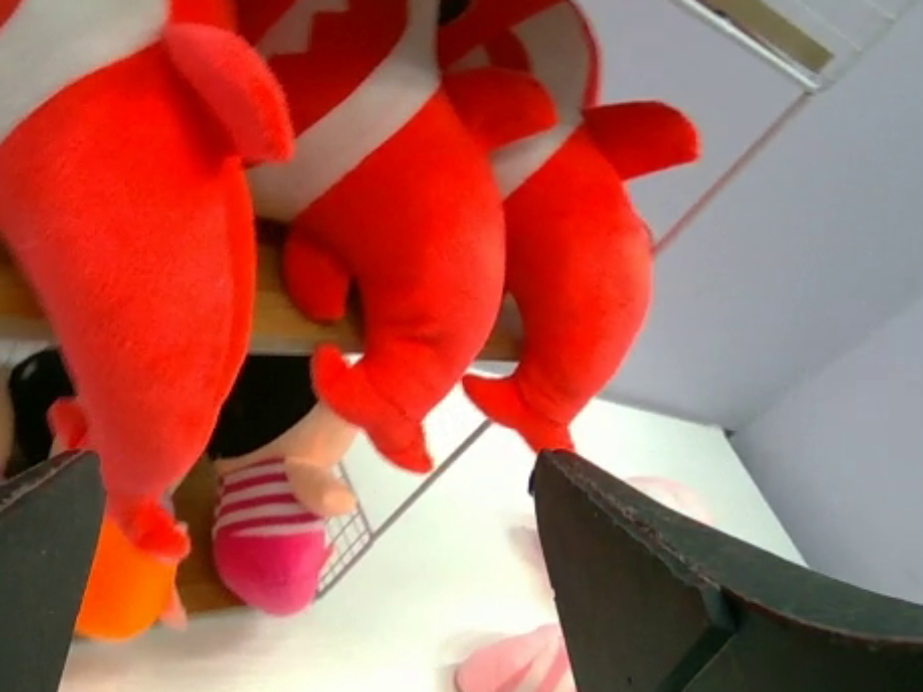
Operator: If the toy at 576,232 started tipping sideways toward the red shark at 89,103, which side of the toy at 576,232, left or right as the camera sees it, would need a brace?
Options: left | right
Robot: left
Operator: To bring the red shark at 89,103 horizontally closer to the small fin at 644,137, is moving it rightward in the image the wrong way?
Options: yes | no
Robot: no
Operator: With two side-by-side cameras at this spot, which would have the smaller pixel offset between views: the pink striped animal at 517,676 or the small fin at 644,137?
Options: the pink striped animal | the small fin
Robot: the pink striped animal
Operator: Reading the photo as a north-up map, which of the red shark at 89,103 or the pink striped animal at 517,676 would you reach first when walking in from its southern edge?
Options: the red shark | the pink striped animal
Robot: the pink striped animal
